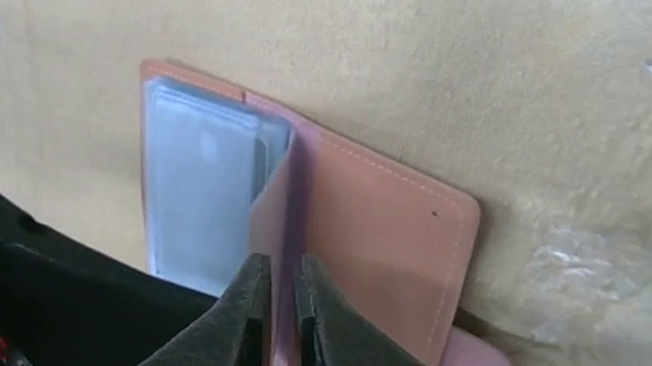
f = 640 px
Camera stays still; the grey card @ (203, 182) moves. Right or left to be horizontally centred? right
Would a leftward move of the gripper carry it toward the card holder @ (383, 239)? no
Is the gripper's fingertip position past the grey card @ (203, 182) after moving 3 centimetres forward? no
